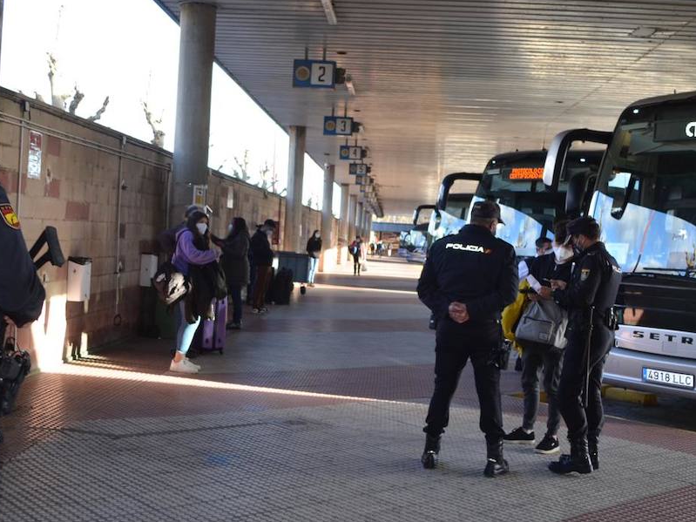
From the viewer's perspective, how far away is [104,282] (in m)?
11.5

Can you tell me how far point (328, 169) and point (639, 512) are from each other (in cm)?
3512

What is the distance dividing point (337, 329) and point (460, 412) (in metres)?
7.38

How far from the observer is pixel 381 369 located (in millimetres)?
11399

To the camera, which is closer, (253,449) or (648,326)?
(253,449)

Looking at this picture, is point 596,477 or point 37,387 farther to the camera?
point 37,387

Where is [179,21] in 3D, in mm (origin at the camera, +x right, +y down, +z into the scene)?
(-2837, -4011, 14644)

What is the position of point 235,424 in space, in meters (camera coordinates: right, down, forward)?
(-0.97, 1.41, 7.47)

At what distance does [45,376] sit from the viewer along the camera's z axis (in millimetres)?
9250

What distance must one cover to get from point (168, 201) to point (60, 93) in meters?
20.0

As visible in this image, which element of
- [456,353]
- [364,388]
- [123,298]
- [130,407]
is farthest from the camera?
[123,298]

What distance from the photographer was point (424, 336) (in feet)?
52.1

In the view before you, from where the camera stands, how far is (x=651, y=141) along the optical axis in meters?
9.27

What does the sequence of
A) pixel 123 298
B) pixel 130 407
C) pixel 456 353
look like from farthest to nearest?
pixel 123 298 → pixel 130 407 → pixel 456 353

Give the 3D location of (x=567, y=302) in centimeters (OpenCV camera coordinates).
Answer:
(162, 31, 660)

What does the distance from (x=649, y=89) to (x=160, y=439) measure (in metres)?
15.5

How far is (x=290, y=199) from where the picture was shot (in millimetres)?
28730

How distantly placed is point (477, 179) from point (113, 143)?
7988mm

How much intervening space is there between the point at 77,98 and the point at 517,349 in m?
27.1

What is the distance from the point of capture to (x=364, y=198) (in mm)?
62786

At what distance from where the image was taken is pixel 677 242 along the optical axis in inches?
346

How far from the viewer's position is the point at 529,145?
31402mm
